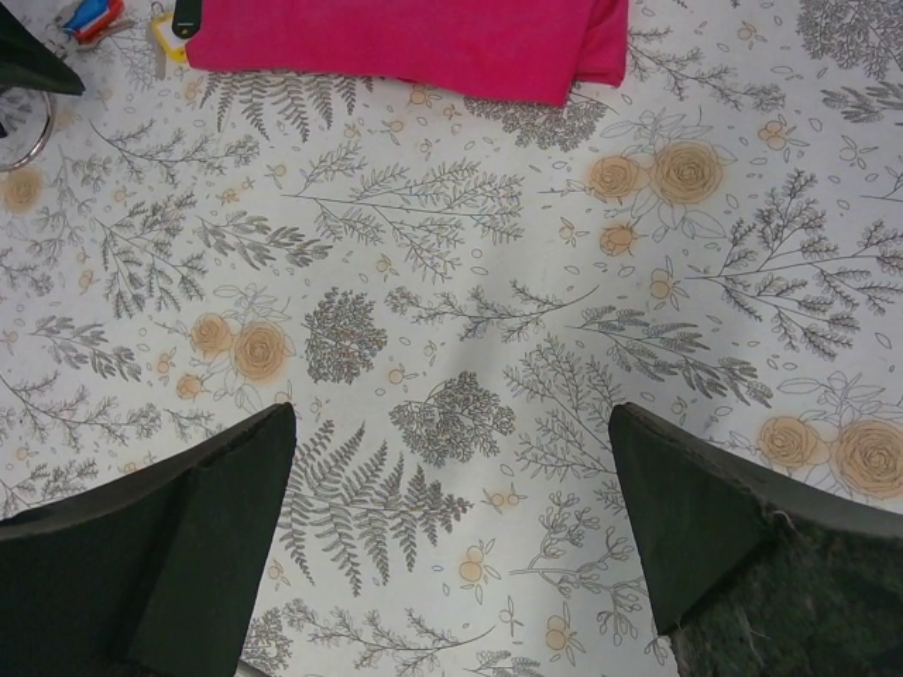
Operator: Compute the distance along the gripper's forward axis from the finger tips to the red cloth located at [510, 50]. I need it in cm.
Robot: Along the gripper's pointing direction, the red cloth located at [510, 50] lies ahead of the fingertips by 27.6 cm.
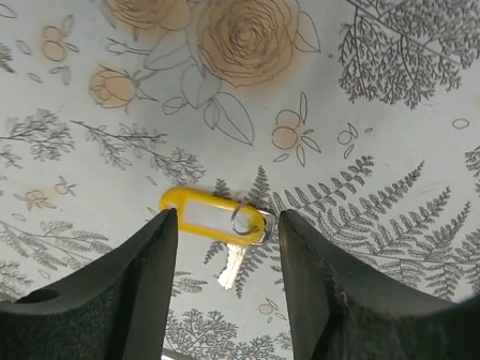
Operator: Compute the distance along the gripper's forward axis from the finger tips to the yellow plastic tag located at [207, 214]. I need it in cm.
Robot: Along the gripper's pointing direction, the yellow plastic tag located at [207, 214] lies ahead of the fingertips by 2.5 cm.
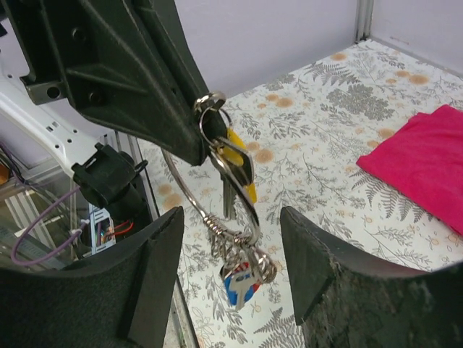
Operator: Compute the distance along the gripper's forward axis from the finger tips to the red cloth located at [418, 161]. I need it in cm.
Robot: Along the gripper's pointing direction, the red cloth located at [418, 161] lies ahead of the fingertips by 23.8 cm.
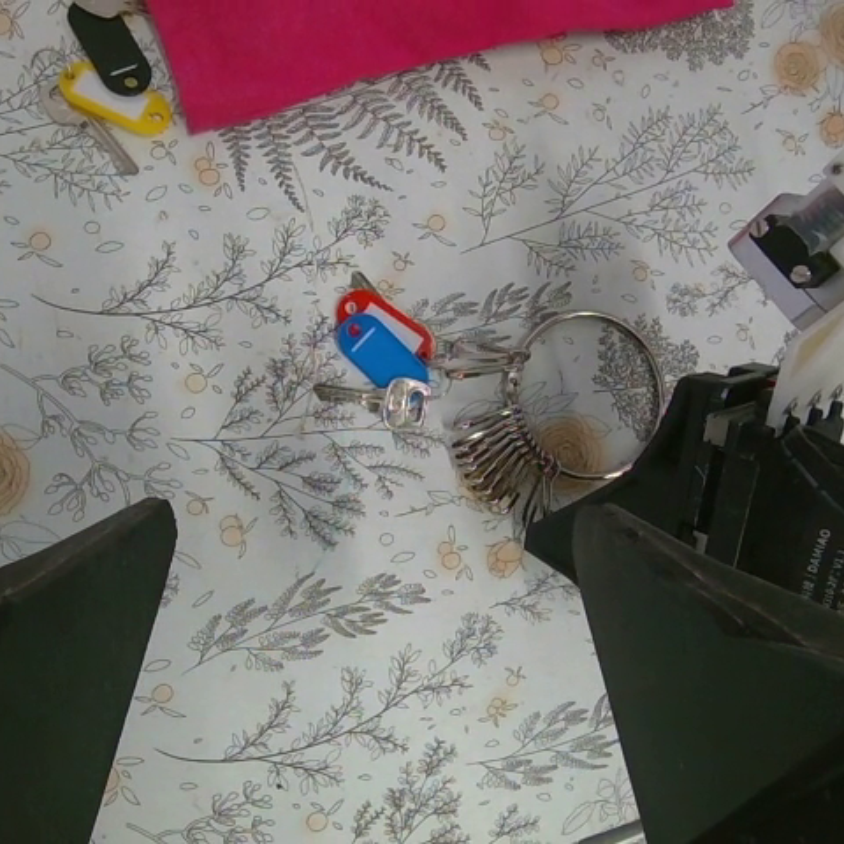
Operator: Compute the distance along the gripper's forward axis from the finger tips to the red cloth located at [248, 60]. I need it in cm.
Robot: Along the gripper's pointing direction, the red cloth located at [248, 60] lies ahead of the fingertips by 23.6 cm.
